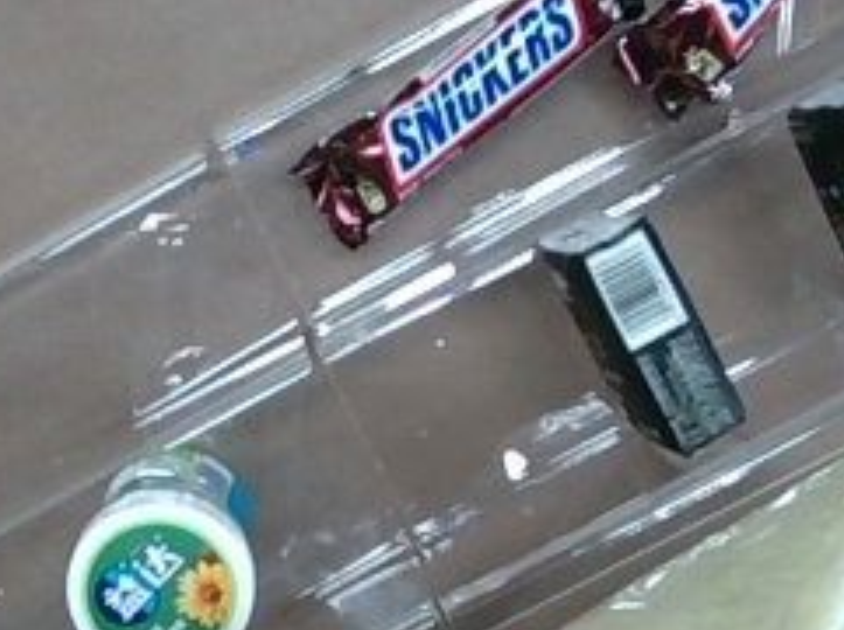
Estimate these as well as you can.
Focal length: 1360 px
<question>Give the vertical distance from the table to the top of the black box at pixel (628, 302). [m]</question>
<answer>0.142 metres</answer>
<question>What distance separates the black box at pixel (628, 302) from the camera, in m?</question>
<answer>0.408 metres</answer>
